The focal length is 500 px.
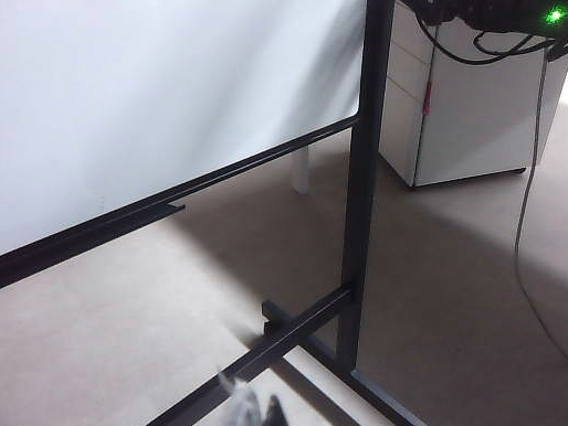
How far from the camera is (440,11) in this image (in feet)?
1.827

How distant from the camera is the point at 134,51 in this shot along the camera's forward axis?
45.0 cm

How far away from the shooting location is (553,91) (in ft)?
5.456

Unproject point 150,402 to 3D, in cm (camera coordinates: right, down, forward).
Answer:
(-29.7, 42.5, 114.3)

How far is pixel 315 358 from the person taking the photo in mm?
1162

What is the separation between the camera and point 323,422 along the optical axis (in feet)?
3.553

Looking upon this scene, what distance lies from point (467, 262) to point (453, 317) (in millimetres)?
240

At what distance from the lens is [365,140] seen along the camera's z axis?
746 mm

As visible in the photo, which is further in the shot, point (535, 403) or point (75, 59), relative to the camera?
point (535, 403)

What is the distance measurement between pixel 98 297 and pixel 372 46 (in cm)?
110.0

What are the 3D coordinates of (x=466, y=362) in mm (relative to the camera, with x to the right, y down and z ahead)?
(437, 358, 1182)

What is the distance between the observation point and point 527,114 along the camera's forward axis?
166.3 centimetres

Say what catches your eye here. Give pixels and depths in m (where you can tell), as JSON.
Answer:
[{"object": "floor cable", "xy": [535, 311]}, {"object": "white cabinet", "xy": [464, 103], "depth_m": 1.563}]

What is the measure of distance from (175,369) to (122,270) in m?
0.429

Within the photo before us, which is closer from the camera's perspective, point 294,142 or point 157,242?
point 294,142

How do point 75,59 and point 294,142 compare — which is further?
point 294,142

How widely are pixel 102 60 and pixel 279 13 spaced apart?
0.200 m

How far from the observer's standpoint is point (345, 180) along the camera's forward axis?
1937 mm
